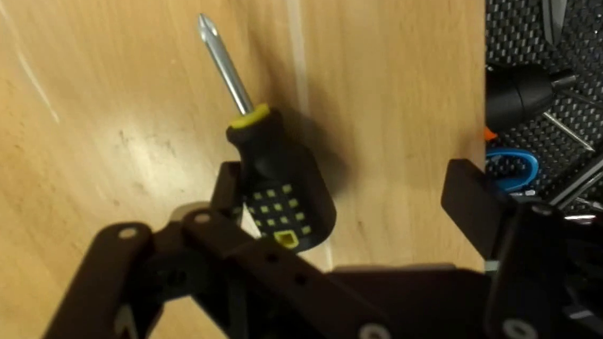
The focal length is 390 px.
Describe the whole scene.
A short black and yellow screwdriver with a metal shaft lies on a light wooden surface, near the dark jaws of a gripper. To the right, a dark textured surface holds several other tools, including a blue looped handle, a black cylindrical item and some thin metal pieces.
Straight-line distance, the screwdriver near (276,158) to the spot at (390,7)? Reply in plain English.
Roughly 7.3 centimeters.
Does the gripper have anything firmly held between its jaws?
No, its jaws are open.
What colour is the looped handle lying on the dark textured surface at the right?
The looped handle is blue.
